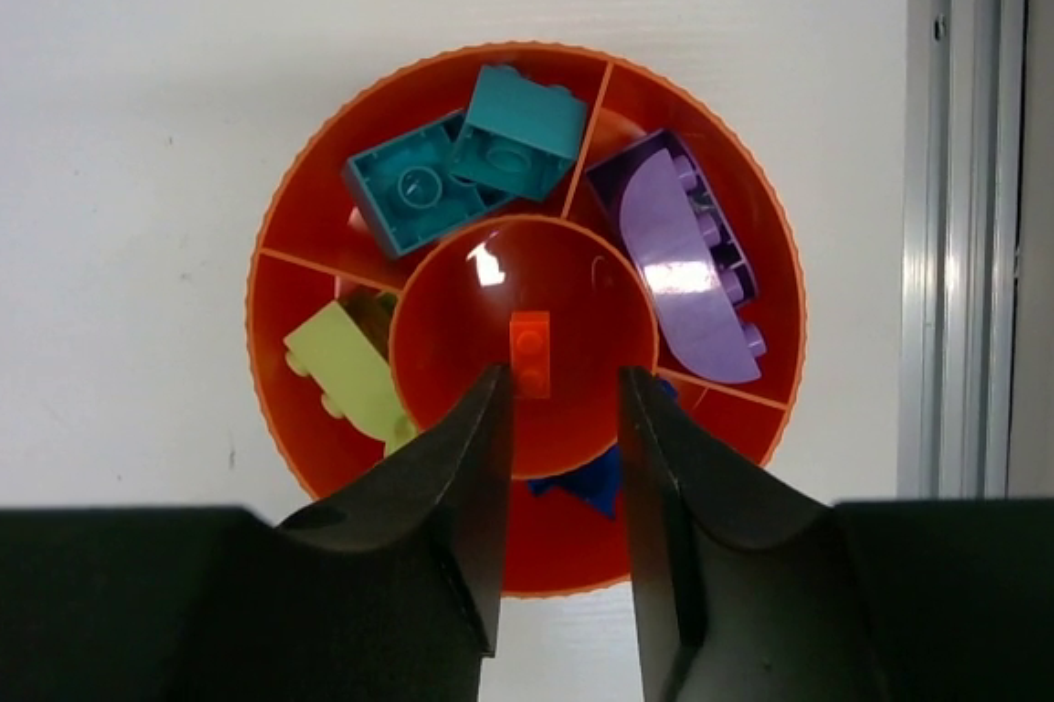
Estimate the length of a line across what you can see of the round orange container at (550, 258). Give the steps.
True span ≈ 14.8 cm
Edge pixels: (281, 183), (779, 433)
Span in the image = √((779 − 281)² + (433 − 183)²) = 557 px
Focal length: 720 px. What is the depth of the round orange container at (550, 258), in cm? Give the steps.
Distance = focal length × true span / span in the image = 720 × 14.8 / 557 = 19.1 cm
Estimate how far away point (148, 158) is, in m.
0.274
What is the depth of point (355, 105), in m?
0.182
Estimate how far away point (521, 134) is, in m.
0.191
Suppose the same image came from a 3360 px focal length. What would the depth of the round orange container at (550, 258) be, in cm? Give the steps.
Distance = focal length × true span / span in the image = 3360 × 14.8 / 557 = 89.3 cm
